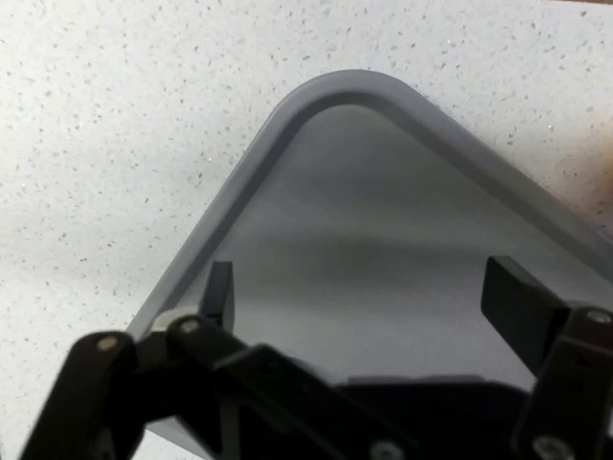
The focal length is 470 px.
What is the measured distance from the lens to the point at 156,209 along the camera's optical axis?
303 mm

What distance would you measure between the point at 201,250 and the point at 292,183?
0.077 m

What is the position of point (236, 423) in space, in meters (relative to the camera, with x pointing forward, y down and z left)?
(0.099, 0.041, 0.015)

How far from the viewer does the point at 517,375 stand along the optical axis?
0.361 m

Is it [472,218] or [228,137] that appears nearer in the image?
[228,137]

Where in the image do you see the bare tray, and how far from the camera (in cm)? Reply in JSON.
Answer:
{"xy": [364, 191], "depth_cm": 30.3}

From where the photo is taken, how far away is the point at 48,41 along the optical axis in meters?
0.262

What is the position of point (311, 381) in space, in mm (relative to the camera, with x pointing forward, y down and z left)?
(90, 29, -1)

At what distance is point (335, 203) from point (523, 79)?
5.12 inches

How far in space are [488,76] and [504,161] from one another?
5.3 cm

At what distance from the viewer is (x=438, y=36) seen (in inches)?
10.74

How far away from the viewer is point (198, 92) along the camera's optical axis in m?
0.277

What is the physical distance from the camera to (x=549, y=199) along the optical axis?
308 mm

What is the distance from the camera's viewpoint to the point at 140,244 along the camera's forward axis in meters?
0.311

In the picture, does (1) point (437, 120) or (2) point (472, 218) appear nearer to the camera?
(1) point (437, 120)

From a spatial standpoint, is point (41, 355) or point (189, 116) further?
point (41, 355)

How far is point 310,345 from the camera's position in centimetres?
34.7

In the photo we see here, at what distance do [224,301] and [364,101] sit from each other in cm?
18.9
